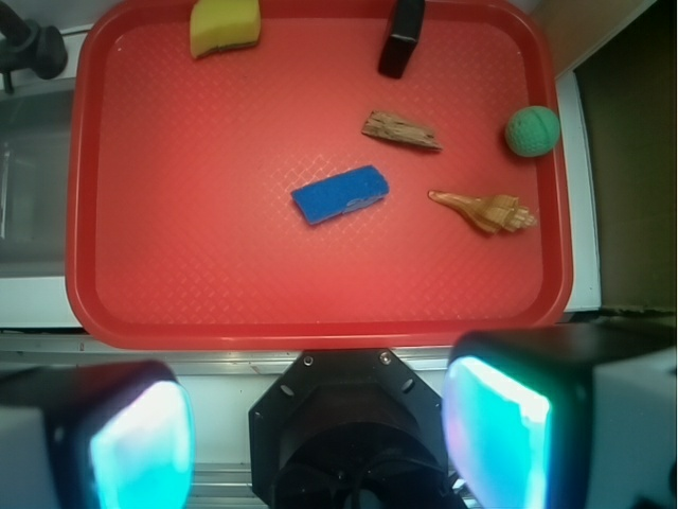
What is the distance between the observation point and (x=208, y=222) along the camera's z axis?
0.28 m

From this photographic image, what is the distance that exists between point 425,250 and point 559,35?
0.22 m

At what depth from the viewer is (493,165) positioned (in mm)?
293

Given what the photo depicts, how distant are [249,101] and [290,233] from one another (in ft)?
0.39

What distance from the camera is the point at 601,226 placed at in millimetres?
295

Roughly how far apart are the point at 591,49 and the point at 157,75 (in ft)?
1.15

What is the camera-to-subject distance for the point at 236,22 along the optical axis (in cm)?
27.0

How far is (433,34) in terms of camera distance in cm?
30.0

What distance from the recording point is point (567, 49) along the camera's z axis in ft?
0.87

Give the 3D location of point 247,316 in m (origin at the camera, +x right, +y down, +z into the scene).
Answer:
(-0.059, 0.045, 0.276)

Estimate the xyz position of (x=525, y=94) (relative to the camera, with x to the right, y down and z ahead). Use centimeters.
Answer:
(18.2, -14.7, 29.8)

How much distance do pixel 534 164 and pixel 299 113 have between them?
0.21 metres

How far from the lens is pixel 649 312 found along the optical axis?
255mm

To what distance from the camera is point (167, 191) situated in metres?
0.28

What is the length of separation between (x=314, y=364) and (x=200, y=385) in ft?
0.31

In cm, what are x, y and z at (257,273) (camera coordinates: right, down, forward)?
(-5.1, 1.1, 27.8)

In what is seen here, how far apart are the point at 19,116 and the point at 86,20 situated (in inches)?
4.06

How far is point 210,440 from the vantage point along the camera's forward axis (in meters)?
0.27
